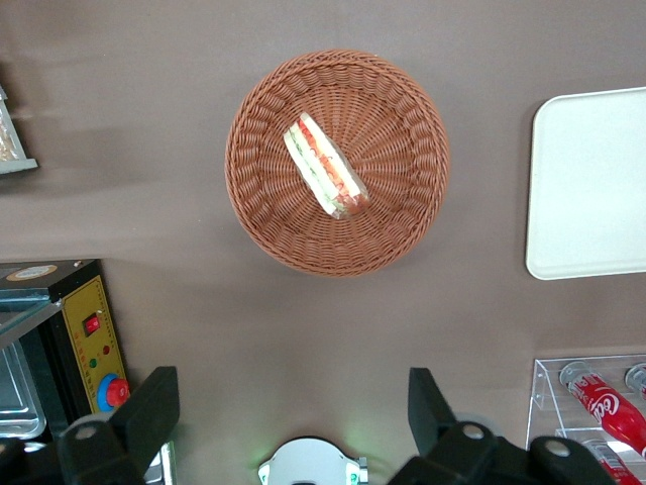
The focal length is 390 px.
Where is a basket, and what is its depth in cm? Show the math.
Position in the image: (364, 101)
Edges: (337, 50), (337, 276)
Apparent size = 276 − 50 = 226 px
Real size ≈ 29.0 cm
Depth = focal length × real size ÷ apparent size = 390 × 29.0 ÷ 226 = 50.0 cm
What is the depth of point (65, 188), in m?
0.583
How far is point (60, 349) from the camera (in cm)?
51.8
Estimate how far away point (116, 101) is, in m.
0.544
